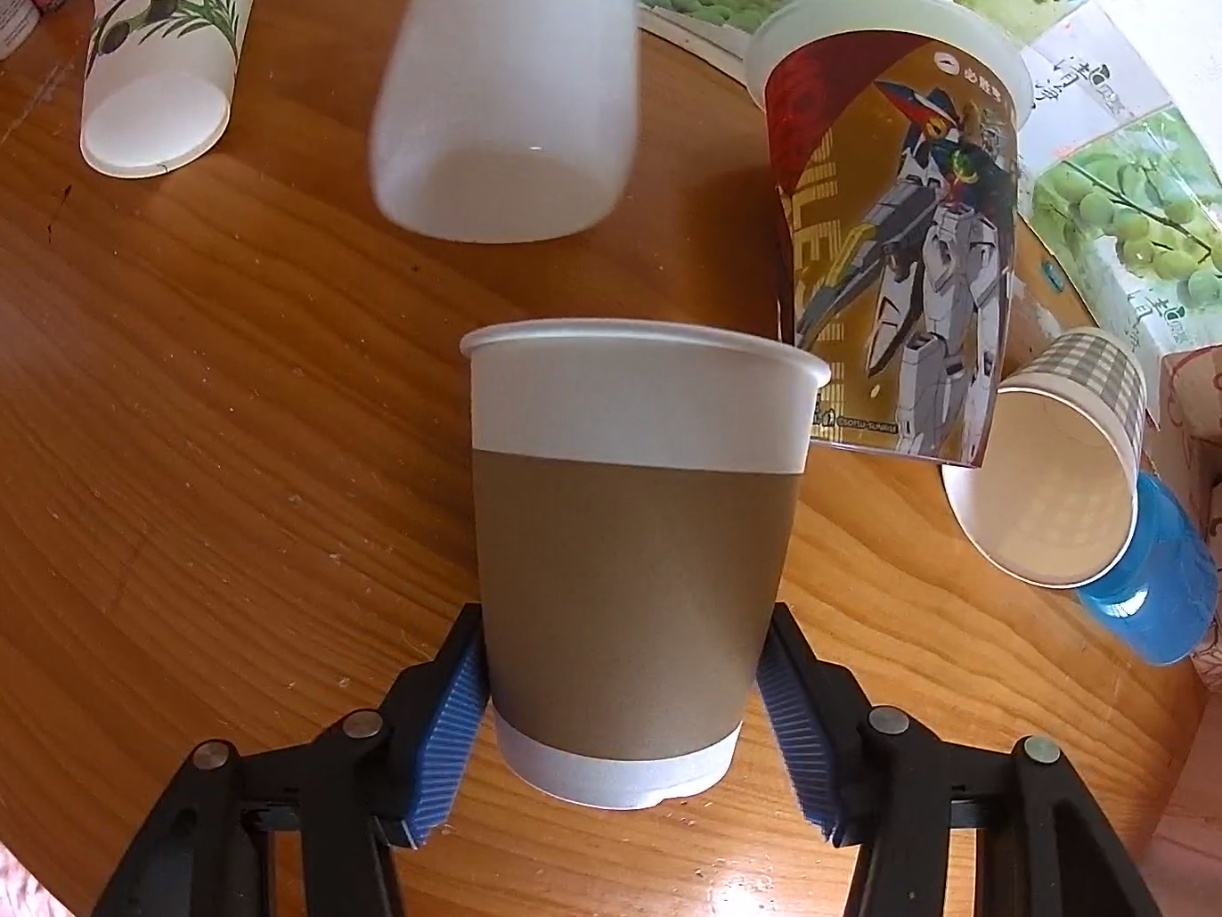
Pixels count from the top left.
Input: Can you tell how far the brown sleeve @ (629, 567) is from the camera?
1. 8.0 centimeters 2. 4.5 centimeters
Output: 1
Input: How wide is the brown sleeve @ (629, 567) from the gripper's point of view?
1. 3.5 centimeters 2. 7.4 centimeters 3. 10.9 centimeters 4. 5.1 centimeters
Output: 4
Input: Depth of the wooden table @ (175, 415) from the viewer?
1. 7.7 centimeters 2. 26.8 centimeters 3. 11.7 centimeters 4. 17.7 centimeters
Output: 3
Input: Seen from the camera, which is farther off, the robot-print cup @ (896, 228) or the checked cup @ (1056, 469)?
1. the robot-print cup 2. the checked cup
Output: 2
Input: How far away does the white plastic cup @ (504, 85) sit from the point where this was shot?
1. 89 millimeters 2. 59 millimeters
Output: 1
